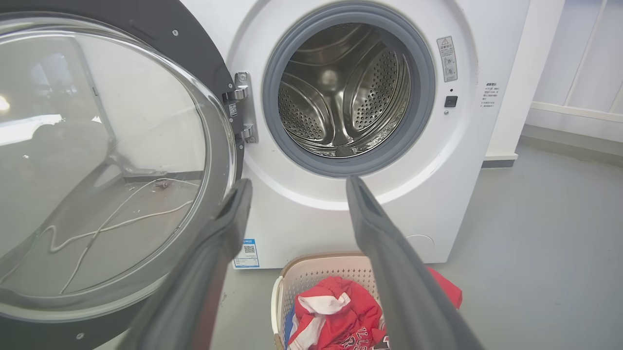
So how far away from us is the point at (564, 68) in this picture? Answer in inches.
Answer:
I'd estimate 52.6 in.
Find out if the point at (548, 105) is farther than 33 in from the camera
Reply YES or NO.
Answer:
YES
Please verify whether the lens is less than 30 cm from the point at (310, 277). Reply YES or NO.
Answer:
NO
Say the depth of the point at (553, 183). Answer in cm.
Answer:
104.0 cm from the camera.
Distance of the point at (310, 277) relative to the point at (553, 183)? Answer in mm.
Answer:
Looks like 1229 mm.
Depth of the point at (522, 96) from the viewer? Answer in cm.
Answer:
102.8 cm.
